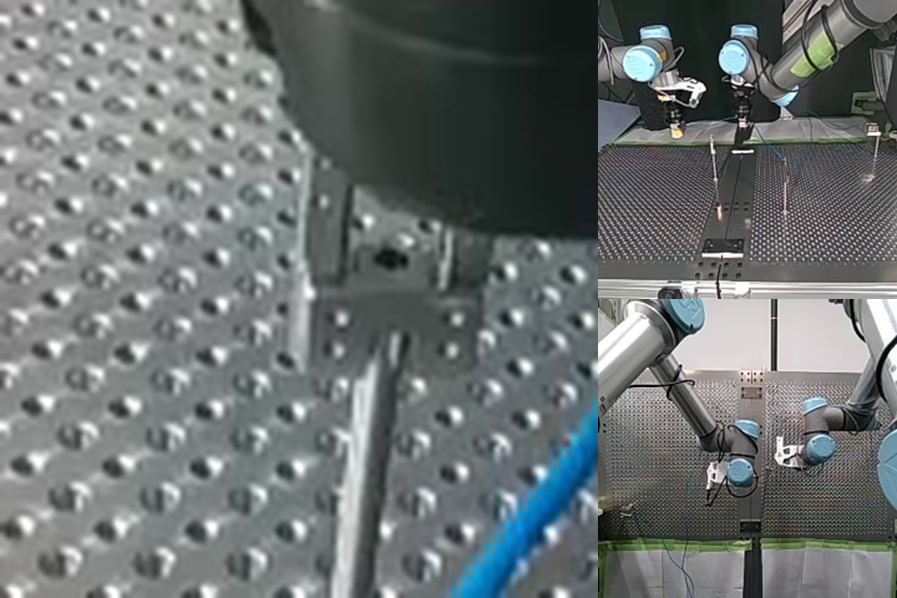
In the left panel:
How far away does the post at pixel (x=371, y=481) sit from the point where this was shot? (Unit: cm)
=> 30.4 cm.
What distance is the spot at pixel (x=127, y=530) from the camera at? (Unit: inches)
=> 15.3 in.
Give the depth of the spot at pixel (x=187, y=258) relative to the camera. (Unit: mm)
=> 466 mm.
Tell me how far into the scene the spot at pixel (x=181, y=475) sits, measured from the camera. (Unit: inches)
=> 15.8 in.
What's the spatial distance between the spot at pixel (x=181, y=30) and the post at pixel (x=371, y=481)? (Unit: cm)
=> 28.2 cm.
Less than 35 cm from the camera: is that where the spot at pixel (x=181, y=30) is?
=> No.
